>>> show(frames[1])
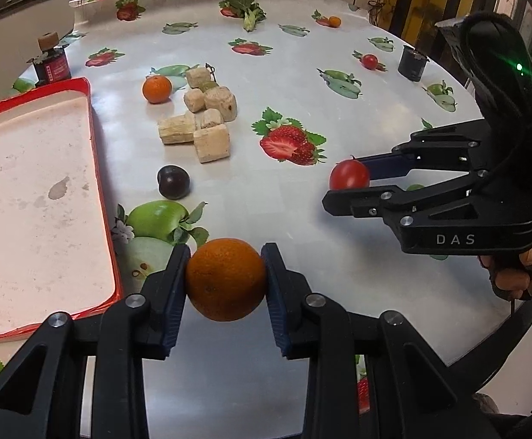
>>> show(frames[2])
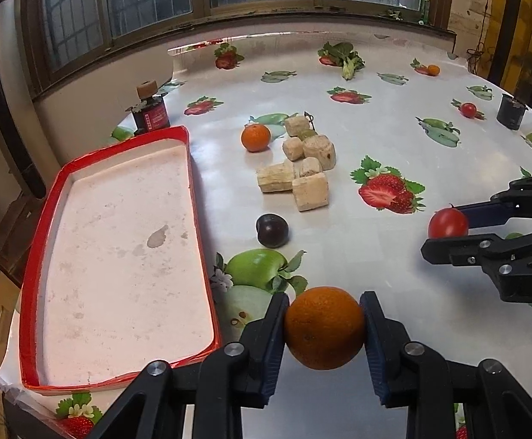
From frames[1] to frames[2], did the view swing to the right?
no
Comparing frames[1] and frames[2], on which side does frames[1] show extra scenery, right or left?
right
